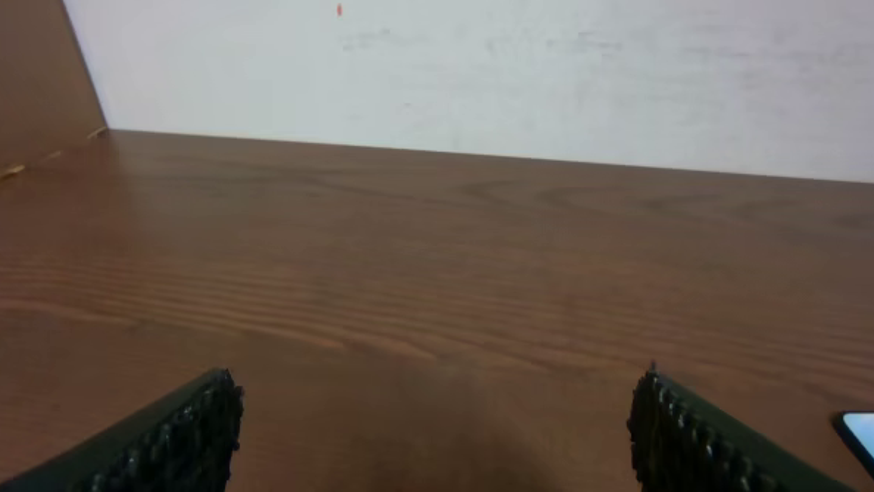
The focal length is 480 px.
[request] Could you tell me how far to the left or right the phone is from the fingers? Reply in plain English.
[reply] It's 248 mm to the right.
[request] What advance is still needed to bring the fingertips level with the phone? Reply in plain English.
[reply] About 123 mm along the axis.
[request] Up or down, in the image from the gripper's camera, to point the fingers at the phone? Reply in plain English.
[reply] The answer is down.
